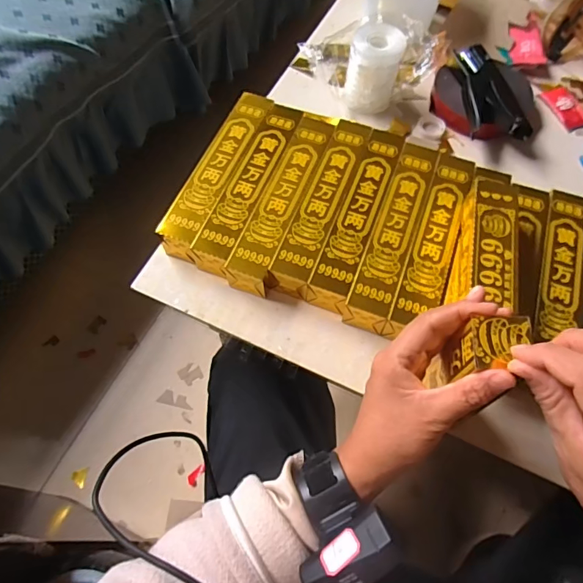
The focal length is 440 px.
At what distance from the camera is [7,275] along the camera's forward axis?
0.888m

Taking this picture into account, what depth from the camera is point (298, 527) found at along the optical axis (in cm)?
30.9

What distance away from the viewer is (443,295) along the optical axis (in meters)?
0.438

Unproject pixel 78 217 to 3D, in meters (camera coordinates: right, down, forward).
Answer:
(-0.488, -0.169, 1.009)

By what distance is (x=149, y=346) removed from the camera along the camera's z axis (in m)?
1.002

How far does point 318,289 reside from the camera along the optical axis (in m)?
0.447

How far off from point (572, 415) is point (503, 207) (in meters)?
0.232

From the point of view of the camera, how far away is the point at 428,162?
51.4 centimetres

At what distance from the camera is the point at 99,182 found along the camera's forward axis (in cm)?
103.9

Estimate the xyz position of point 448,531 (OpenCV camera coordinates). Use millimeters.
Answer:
(308, 470, 862)

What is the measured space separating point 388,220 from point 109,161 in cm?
78.0

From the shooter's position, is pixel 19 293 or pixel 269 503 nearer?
pixel 269 503

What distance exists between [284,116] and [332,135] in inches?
2.60

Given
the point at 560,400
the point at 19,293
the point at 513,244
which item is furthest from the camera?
the point at 19,293

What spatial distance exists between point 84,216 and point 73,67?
0.318 m

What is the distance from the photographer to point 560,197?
492 mm

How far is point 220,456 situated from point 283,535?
8.36 inches

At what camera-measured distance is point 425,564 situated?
86.3cm

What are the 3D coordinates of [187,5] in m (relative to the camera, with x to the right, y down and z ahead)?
(-0.231, -0.635, 0.978)

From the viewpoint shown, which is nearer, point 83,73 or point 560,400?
point 560,400

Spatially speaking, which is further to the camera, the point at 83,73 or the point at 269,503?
the point at 83,73

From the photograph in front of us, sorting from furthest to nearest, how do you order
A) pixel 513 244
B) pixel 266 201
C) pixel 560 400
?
pixel 266 201 > pixel 513 244 > pixel 560 400

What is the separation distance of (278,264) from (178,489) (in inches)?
24.88
